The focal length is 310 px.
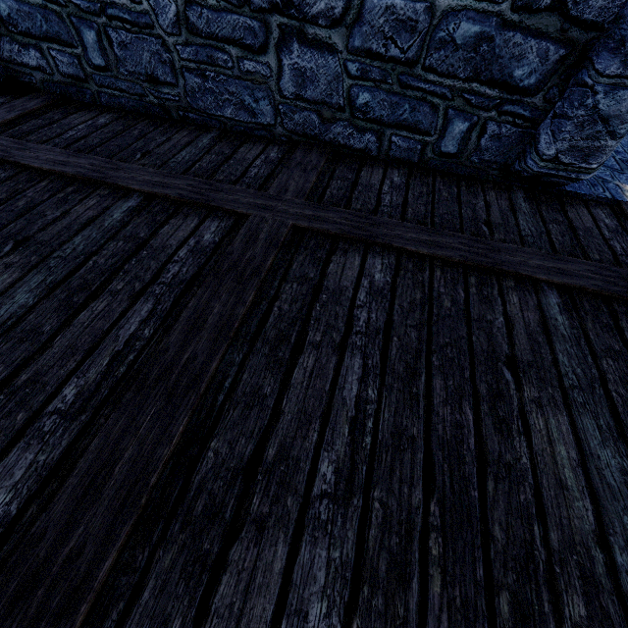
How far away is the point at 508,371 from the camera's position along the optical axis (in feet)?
5.41

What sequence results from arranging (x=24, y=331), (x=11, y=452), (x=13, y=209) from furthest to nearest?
(x=13, y=209), (x=24, y=331), (x=11, y=452)

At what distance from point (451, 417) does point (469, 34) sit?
8.93ft

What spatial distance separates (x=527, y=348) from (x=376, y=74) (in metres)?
2.46

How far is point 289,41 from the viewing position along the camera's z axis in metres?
2.61

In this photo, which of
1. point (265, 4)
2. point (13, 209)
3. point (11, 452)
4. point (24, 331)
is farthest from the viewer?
point (265, 4)

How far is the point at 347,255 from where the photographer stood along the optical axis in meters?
2.14

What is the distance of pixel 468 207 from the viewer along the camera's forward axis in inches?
104

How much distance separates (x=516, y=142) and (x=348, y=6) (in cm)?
175

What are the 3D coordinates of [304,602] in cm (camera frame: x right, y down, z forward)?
(-3, 94, 102)

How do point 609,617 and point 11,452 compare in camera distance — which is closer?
point 609,617

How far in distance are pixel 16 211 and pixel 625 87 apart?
4.26 m

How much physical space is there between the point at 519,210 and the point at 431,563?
272 cm

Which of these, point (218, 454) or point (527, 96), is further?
point (527, 96)

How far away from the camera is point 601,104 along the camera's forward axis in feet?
7.32

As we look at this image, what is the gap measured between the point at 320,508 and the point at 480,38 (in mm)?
3217

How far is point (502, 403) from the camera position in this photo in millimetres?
1527

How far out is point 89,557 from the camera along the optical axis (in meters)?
1.03

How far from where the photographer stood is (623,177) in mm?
3172

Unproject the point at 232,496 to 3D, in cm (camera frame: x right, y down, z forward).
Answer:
(-31, 69, 120)

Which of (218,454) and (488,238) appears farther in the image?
(488,238)

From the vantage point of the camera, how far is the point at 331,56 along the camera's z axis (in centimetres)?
261

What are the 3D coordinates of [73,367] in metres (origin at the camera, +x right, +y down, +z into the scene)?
(-1.14, 0.25, 1.49)
